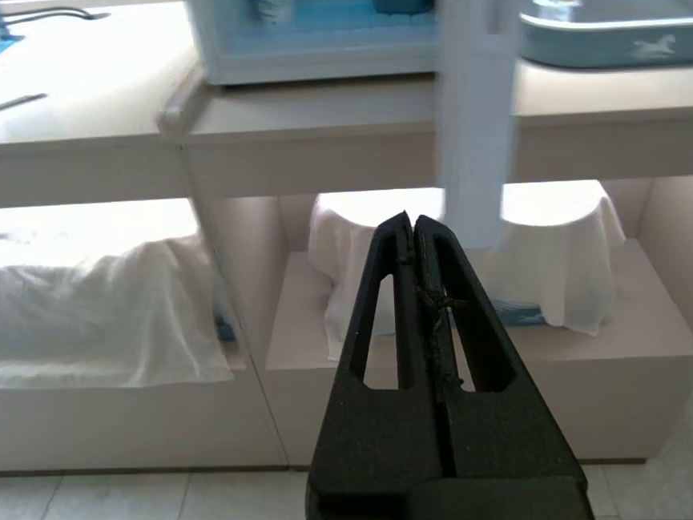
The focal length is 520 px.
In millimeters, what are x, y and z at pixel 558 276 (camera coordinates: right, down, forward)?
(368, 28, 889)

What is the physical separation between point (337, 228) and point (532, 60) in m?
0.43

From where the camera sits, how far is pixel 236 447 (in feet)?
3.89

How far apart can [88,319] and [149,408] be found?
222 mm

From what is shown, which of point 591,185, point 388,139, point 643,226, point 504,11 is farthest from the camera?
point 643,226

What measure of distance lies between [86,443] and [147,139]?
2.746 ft

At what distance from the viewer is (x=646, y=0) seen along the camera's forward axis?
0.91m

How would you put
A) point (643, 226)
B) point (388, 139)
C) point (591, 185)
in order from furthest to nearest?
point (643, 226) → point (591, 185) → point (388, 139)

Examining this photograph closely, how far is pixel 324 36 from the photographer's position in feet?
2.43

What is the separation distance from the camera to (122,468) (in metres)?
1.27

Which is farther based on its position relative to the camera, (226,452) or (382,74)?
(226,452)

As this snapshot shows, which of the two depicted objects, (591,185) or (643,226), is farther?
(643,226)

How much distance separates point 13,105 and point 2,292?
1.374 ft

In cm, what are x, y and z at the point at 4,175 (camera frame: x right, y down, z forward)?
(-46.2, -11.4, 72.1)

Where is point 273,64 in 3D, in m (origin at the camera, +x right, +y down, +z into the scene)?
(-0.099, -0.268, 0.717)

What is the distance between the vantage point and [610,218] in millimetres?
922

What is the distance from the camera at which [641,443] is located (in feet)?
3.67

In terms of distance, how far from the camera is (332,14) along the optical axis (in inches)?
31.54

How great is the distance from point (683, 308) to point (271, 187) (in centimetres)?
82.7

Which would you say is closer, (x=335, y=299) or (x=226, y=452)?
(x=335, y=299)

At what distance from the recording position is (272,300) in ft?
3.50

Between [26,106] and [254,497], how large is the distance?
3.025 ft

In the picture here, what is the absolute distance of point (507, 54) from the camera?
31.4 centimetres
